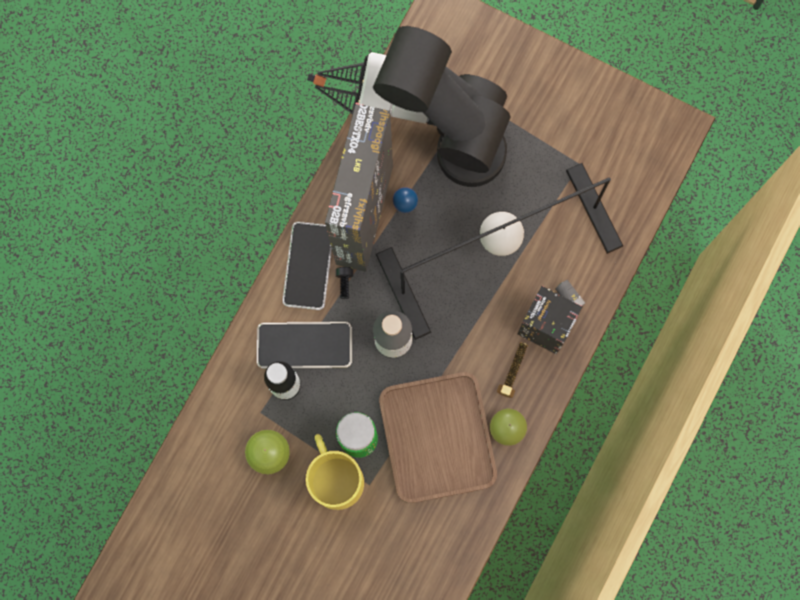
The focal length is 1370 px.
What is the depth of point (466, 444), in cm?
224.3
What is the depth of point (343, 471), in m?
2.236
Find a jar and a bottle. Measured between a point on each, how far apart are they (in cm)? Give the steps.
Jar: pixel (357, 435), depth ≈ 211.6 cm
Bottle: pixel (392, 334), depth ≈ 213.3 cm
Difference across the image ≈ 16.5 cm
Depth difference = 213.3 - 211.6 = 1.7 cm
Distance = sqrt(difference across the image^2 + depth difference^2) = sqrt(16.5^2 + 1.7^2) = 16.6 cm
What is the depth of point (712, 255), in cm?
281.6
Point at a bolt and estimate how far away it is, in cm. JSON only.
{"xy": [344, 280], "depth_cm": 227.8}
